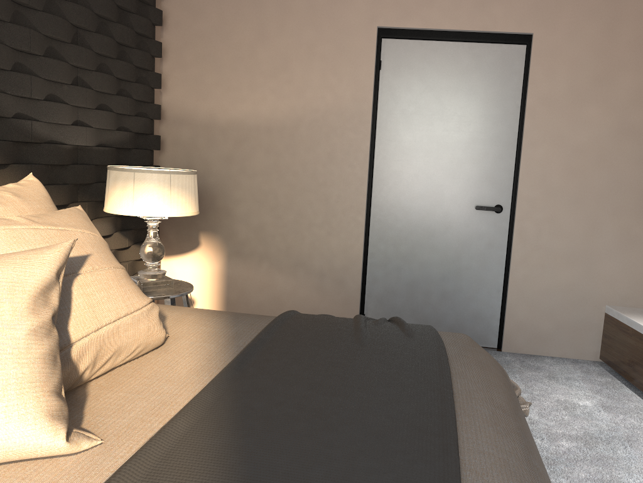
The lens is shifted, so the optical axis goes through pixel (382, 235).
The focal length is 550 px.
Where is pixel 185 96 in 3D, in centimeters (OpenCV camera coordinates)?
(-135, -96, 379)

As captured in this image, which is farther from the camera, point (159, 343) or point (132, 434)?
point (159, 343)

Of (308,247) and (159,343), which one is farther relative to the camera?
(308,247)

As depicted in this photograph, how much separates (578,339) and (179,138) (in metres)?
3.04

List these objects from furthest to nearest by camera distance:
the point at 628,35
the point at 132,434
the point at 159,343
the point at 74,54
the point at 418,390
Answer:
1. the point at 628,35
2. the point at 74,54
3. the point at 159,343
4. the point at 418,390
5. the point at 132,434

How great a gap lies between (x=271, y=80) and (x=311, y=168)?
2.11 ft

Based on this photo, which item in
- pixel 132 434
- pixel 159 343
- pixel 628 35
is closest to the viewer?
pixel 132 434

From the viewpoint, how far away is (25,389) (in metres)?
1.00

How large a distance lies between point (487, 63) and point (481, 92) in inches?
7.5

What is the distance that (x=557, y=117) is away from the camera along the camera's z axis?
355 cm

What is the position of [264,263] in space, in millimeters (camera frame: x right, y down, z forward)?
(-825, 191, 3876)

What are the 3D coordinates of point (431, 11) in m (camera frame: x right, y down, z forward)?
(0.32, -1.44, 3.55)

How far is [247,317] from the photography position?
2061mm

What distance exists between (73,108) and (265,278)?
161 centimetres

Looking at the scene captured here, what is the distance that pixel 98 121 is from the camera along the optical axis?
9.87 feet

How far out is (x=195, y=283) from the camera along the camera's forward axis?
3.95m

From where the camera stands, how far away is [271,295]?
390 cm

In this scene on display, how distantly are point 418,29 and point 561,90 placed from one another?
3.28 ft

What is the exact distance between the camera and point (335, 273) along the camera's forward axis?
12.6 ft

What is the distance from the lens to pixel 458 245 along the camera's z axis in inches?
148

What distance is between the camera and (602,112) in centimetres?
351

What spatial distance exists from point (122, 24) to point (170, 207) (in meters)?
1.28

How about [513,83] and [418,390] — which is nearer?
[418,390]
